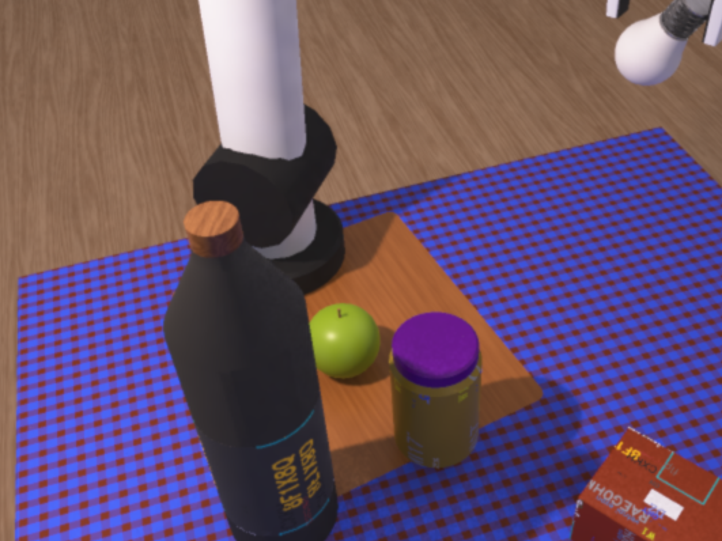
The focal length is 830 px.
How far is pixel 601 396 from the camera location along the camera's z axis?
735mm

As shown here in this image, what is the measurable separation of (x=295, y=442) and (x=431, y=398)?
12.0cm

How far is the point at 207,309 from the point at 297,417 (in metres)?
0.108

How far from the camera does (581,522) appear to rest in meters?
0.615

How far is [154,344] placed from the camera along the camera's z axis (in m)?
0.815

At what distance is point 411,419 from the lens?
65.2cm

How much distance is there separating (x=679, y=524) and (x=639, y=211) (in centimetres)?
41.9

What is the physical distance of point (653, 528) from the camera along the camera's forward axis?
1.894 ft

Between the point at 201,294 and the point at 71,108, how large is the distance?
2.349 meters

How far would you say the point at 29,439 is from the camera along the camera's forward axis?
74.5cm

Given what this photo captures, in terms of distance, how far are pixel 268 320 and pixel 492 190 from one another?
522 millimetres

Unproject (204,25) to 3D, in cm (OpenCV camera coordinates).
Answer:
(-12.7, -20.0, 67.9)

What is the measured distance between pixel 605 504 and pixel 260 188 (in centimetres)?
39.2

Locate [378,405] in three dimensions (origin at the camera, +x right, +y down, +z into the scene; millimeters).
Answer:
(16, 121, 745)

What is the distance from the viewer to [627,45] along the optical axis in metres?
0.582

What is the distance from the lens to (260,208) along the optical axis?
0.769 metres

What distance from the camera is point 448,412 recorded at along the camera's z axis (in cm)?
63.6

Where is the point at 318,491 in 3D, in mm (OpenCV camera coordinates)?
(-31, 161, 610)
